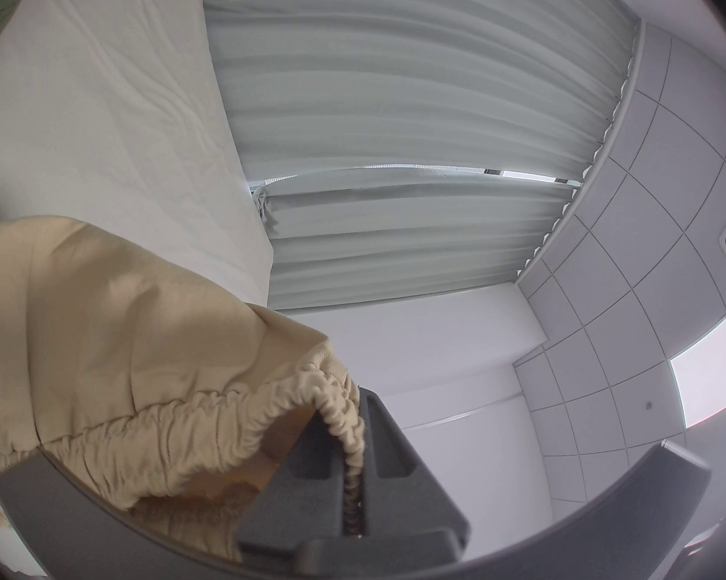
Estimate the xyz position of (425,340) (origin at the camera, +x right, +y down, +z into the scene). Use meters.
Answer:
(0.597, 0.488, 2.103)

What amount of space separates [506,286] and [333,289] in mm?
2033

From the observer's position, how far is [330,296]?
2.00 metres

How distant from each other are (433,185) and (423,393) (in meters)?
2.15

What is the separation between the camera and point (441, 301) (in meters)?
2.30

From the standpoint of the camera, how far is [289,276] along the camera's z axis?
1713 mm

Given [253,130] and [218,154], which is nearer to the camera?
[218,154]

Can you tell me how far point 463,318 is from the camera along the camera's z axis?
2226 mm

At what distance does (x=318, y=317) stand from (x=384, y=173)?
1.45m

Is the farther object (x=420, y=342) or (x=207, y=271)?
(x=420, y=342)

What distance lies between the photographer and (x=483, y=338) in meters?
2.13

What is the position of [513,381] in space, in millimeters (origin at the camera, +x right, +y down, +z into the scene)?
(1949, 1200, 2513)

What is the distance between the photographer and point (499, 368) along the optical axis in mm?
2580

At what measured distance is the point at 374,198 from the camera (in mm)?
1253

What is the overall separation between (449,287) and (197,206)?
2214 mm

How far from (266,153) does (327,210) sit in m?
0.48

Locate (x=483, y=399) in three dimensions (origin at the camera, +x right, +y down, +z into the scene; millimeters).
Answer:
(1454, 1328, 2397)

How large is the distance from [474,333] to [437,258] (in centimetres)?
93.4

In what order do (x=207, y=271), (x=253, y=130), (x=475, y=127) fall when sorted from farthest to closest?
(x=475, y=127), (x=253, y=130), (x=207, y=271)

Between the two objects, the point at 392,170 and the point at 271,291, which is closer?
the point at 392,170

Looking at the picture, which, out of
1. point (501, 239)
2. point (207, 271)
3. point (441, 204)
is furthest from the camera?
point (501, 239)

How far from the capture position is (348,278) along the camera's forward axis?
1847mm

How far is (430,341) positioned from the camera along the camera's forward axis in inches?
82.92
